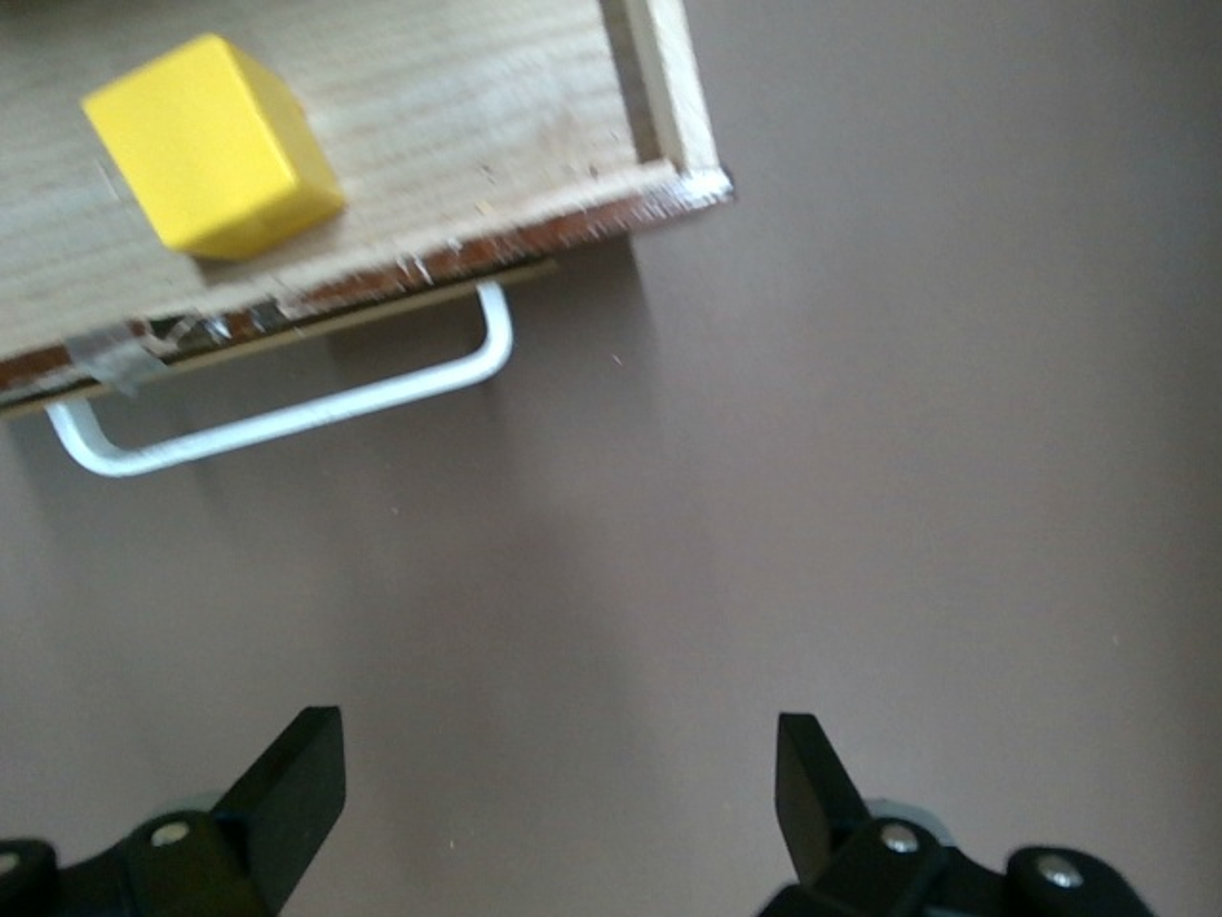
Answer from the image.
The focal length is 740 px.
will need to grip the block seen at (210, 148), how wide is it
Use mm. Digits only.
Answer:
66
Depth estimate for the block seen at (210, 148), please. Use mm. Digits only.
Answer:
228
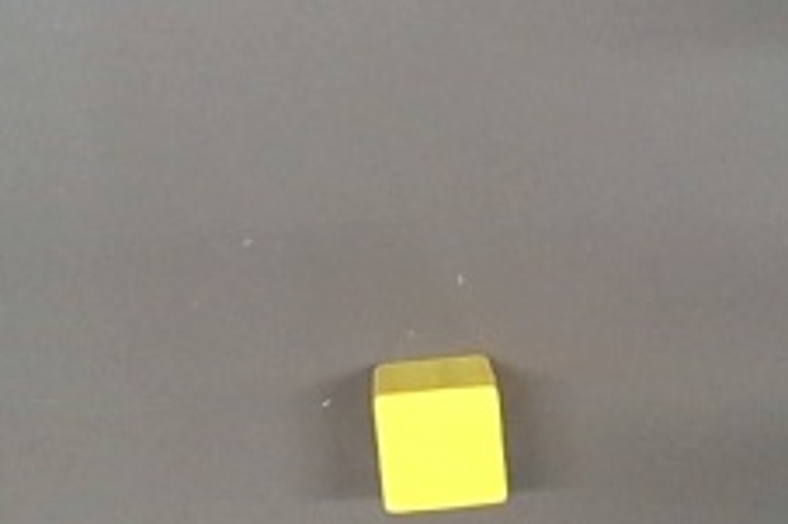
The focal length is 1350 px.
will need to grip the yellow block seen at (439, 435), how wide is it
Use mm. Digits only.
Answer:
50
Depth estimate for the yellow block seen at (439, 435), please. Use mm. Digits only.
Answer:
528
